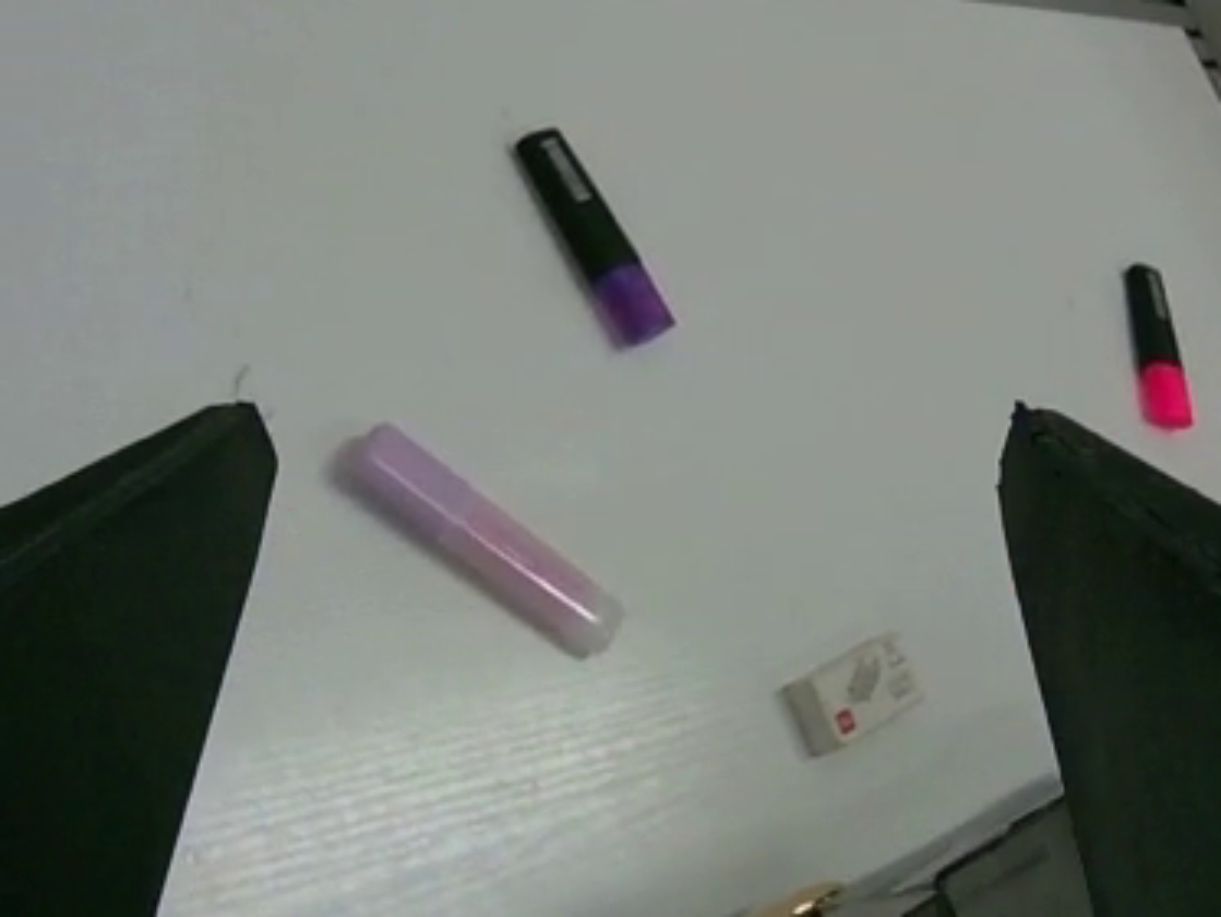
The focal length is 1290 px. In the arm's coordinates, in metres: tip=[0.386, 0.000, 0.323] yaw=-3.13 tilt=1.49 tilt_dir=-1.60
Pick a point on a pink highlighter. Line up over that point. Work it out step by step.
Pink highlighter: at (394, 473)
Going straight down, the gripper lands at: (154, 884)
Error right in the image ≈ 0.050 m
Error up in the image ≈ 0.136 m
Image right, in the arm's axes = (cos(yaw), sin(yaw)) = (cos(-3.13), sin(-3.13)) = (-1.000, -0.012)
Image up, in the arm's axes = (-sin(yaw), cos(yaw)) = (0.012, -1.000)
Move = error right × image right + error up × image up = 0.050 × (-1.000, -0.012) + 0.136 × (0.012, -1.000) = (-0.048, -0.137) m
Target = tip + move = (0.386, 0.000) + (-0.048, -0.137) = (0.338, -0.137) m
Length of the move = √((-0.048)² + (-0.137)²) = 0.145 m
Lined up to begin with (within 0.02 m)? 0.145 ≥ 0.02, so no
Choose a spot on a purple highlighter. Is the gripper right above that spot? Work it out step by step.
Purple highlighter: at (626, 299)
Going straight down, the gripper lands at: (154, 884)
Error right in the image ≈ 0.140 m
Error up in the image ≈ 0.240 m
Image right, in the arm's axes = (cos(yaw), sin(yaw)) = (cos(-3.13), sin(-3.13)) = (-1.000, -0.012)
Image up, in the arm's axes = (-sin(yaw), cos(yaw)) = (0.012, -1.000)
Move = error right × image right + error up × image up = 0.140 × (-1.000, -0.012) + 0.240 × (0.012, -1.000) = (-0.137, -0.242) m
Target = tip + move = (0.386, 0.000) + (-0.137, -0.242) = (0.249, -0.242) m
Length of the move = √((-0.137)² + (-0.242)²) = 0.278 m
Lined up (within 0.02 m)? 0.278 ≥ 0.02, so no
